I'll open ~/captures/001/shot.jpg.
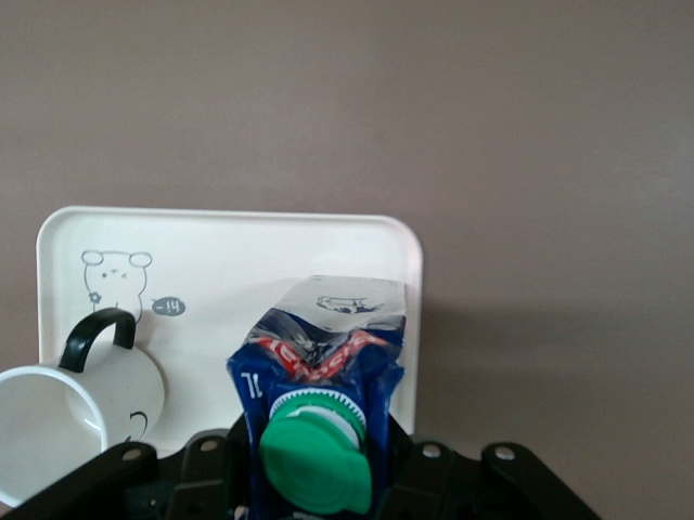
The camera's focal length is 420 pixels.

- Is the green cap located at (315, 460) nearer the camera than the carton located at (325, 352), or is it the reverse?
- The green cap
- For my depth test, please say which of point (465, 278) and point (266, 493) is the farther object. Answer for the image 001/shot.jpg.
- Point (465, 278)
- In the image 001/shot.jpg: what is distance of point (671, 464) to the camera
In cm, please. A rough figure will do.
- 33 centimetres
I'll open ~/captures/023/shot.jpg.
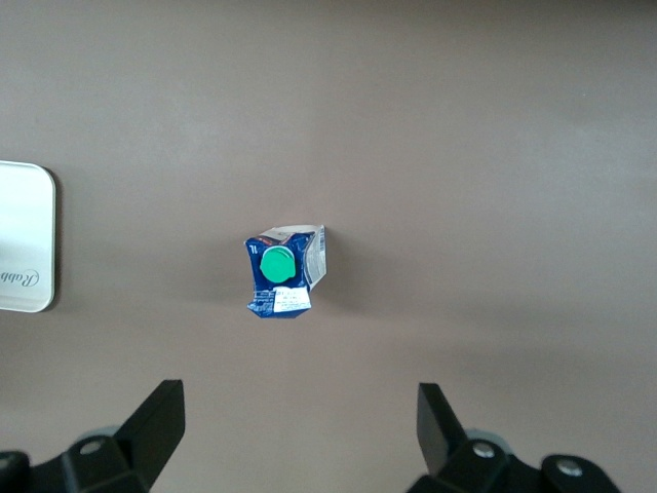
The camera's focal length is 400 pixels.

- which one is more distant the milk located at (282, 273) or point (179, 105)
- Point (179, 105)
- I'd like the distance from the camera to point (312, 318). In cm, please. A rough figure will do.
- 58 centimetres
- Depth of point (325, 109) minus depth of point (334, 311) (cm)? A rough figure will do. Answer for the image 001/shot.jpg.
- 12 centimetres
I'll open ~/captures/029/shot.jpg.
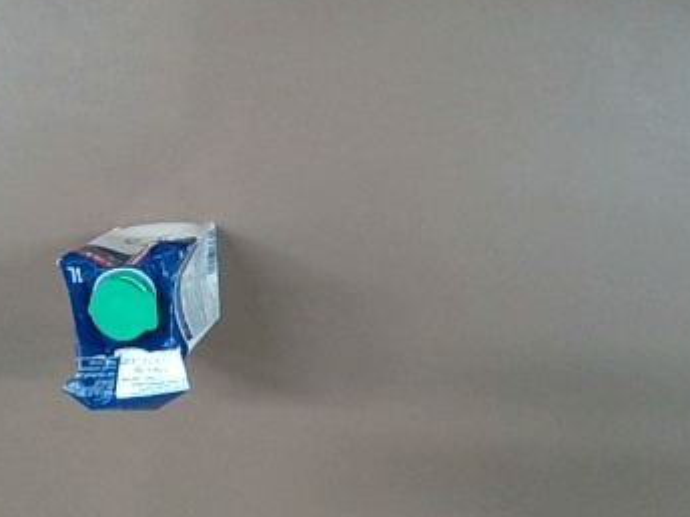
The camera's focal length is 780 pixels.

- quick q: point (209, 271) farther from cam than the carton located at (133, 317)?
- Yes
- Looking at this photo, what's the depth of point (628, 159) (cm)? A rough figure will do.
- 57 centimetres
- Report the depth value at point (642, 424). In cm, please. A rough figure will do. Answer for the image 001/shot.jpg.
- 33 centimetres
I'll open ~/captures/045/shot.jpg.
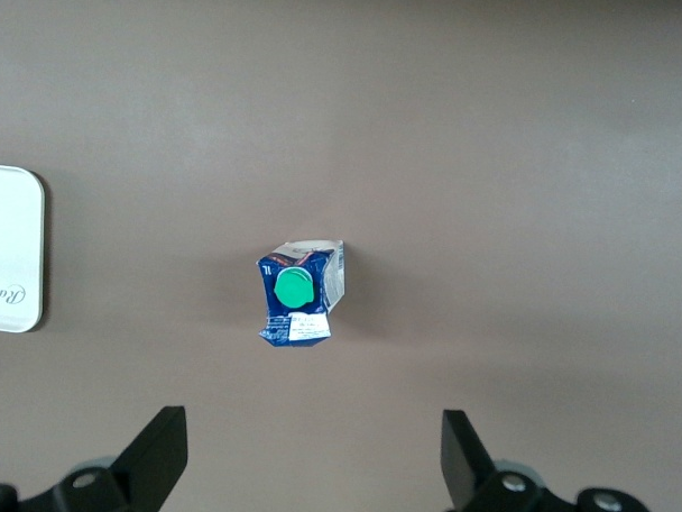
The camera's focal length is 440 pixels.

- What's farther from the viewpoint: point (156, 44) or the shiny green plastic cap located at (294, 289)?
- Point (156, 44)
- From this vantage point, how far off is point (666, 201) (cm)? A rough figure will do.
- 52 centimetres
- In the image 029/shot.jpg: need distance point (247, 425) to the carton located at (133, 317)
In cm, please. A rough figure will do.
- 24 centimetres
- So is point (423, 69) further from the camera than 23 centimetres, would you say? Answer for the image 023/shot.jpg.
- Yes
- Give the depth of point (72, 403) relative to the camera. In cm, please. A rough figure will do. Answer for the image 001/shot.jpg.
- 33 centimetres
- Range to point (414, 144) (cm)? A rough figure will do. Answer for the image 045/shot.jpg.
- 53 centimetres
